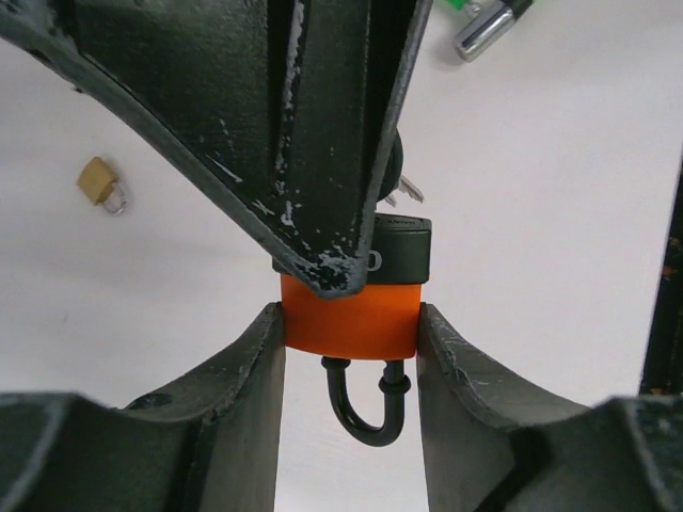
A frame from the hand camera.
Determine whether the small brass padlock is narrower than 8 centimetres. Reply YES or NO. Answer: YES.
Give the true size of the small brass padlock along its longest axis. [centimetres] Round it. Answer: 6 centimetres.
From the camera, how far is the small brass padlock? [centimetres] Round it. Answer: 44 centimetres.
